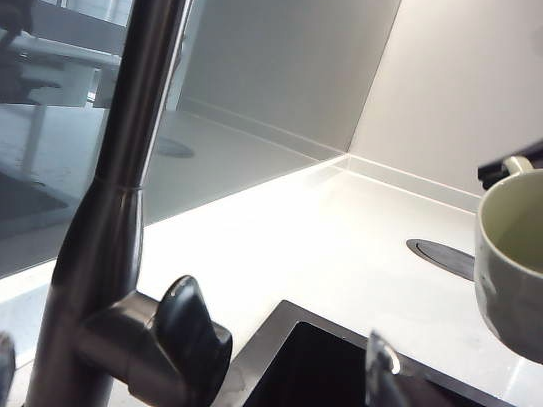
<question>To drag a selection box from the center of the mug to the center of the faucet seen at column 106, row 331 in top-origin pixel coordinates, would the y displacement be negative or positive?</question>
<answer>positive</answer>
<question>Which way, rightward or leftward in the camera's view, must the mug be slid to knock into the faucet?</question>
<answer>leftward</answer>
<question>For a person standing opposite the camera and facing it, which side of the faucet is the mug on from their point of view, right or left?</question>
<answer>left</answer>
<question>Looking from the bottom of the picture upward, is the faucet seen earlier than the mug?</question>
<answer>yes</answer>
